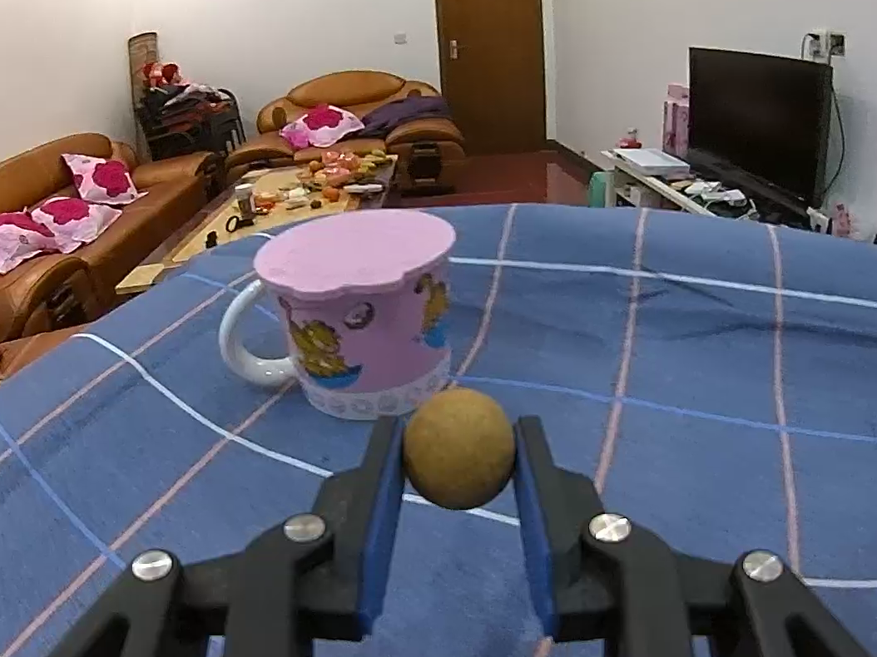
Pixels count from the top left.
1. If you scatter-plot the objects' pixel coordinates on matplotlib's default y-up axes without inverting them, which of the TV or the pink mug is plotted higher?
the pink mug
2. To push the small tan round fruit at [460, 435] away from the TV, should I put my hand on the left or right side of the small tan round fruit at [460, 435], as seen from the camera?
right
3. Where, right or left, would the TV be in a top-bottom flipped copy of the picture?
right
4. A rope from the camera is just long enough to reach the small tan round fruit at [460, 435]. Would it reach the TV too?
no
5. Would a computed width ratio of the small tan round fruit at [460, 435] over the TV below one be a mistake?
no
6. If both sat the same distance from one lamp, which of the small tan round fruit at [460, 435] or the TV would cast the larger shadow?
the TV
